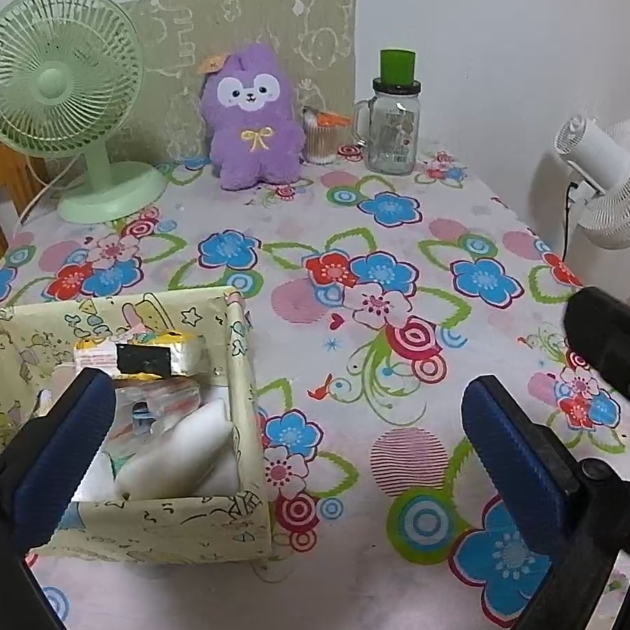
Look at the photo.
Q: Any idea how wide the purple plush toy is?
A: 4.7 inches
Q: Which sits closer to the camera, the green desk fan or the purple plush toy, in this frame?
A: the green desk fan
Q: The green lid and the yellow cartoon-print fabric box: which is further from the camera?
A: the green lid
